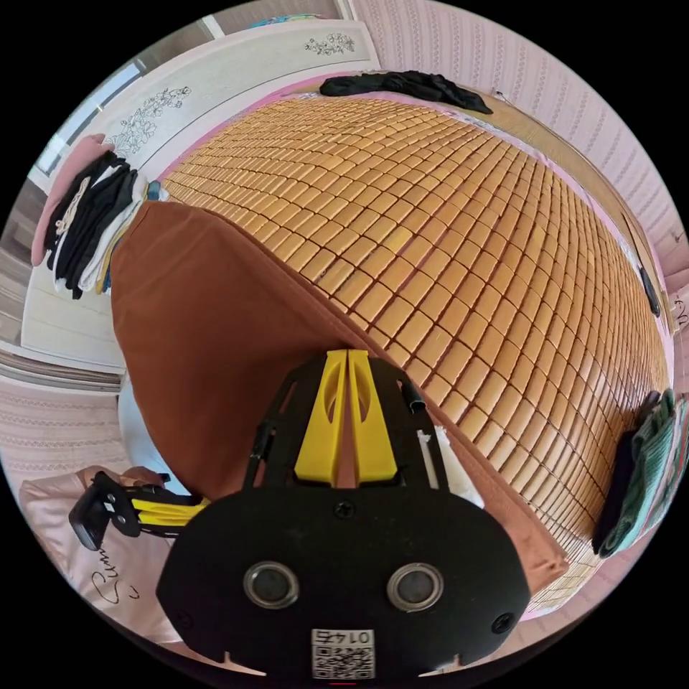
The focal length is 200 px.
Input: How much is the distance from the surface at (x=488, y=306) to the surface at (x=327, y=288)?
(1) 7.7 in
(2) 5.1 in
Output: 1
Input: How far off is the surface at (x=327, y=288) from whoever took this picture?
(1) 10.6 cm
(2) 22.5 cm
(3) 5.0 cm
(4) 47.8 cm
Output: 2
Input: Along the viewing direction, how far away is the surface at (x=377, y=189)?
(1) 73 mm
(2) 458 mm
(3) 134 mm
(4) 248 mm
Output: 4
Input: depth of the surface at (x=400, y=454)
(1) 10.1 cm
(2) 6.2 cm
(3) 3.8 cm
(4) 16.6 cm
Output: 2
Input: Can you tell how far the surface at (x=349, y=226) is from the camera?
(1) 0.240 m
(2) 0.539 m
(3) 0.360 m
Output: 1
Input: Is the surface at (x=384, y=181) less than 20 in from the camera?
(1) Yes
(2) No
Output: 1
